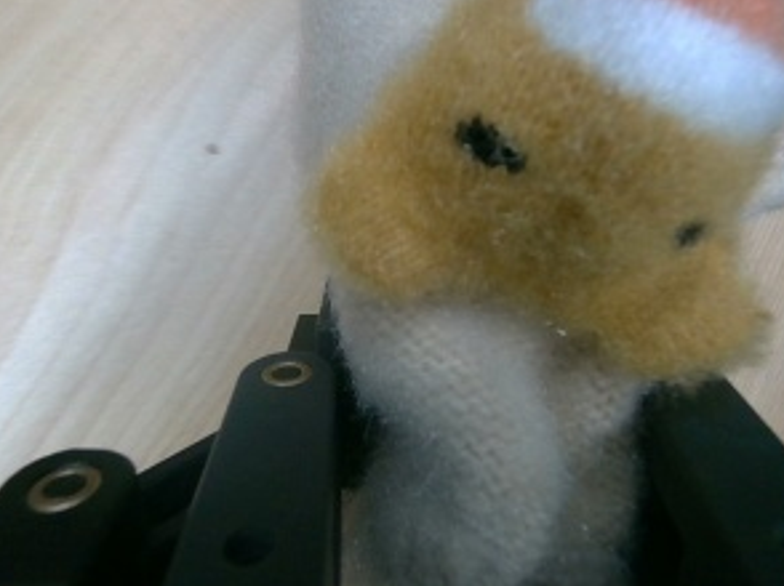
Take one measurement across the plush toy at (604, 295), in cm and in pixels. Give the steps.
Real size ~ 5.1 cm
Endpoints: (331, 295), (753, 295)
Size in pixels = 753 - 331 = 422 px
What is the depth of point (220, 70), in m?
0.208
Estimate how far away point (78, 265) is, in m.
0.185
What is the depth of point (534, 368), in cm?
7.1
